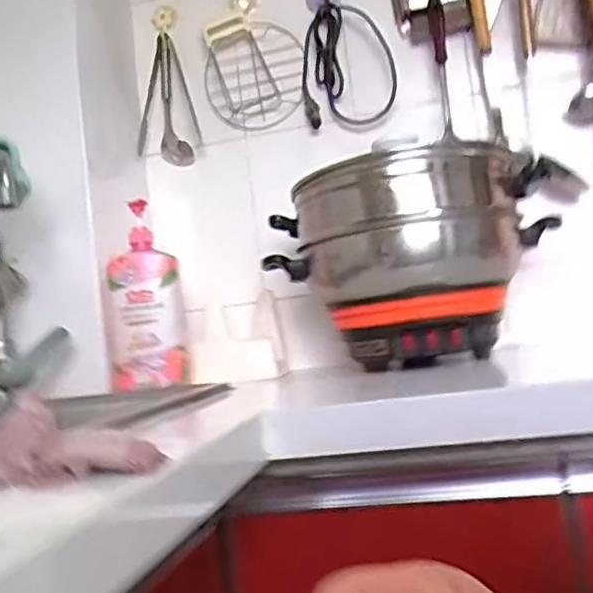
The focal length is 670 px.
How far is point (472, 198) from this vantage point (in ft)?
2.645

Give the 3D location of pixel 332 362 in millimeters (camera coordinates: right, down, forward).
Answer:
(59, 109, 1108)

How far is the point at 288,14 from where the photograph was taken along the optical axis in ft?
3.465

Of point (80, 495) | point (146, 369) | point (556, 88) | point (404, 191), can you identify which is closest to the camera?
point (80, 495)

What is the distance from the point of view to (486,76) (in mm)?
995

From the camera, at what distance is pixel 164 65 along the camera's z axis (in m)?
1.115

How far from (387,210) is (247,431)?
1.170 ft

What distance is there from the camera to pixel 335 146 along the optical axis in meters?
1.106

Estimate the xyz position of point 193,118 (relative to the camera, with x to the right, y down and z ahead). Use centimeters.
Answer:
(-17.5, -30.2, 111.4)

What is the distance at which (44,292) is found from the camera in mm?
995

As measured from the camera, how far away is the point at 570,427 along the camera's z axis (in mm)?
555

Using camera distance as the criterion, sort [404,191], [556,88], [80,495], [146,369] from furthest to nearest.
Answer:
[556,88]
[146,369]
[404,191]
[80,495]

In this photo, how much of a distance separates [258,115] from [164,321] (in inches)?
15.51

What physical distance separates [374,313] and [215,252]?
39.8cm

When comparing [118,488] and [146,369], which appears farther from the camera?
[146,369]

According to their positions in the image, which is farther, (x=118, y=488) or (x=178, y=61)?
(x=178, y=61)

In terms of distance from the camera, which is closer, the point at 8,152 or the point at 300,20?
the point at 8,152

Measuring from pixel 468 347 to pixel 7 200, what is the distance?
583mm

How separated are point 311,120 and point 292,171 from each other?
0.090 metres

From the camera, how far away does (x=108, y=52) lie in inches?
42.15

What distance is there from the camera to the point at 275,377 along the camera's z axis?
102.3cm

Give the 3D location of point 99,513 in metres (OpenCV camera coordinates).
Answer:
(-0.099, 0.109, 0.340)

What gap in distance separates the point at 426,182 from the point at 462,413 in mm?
331
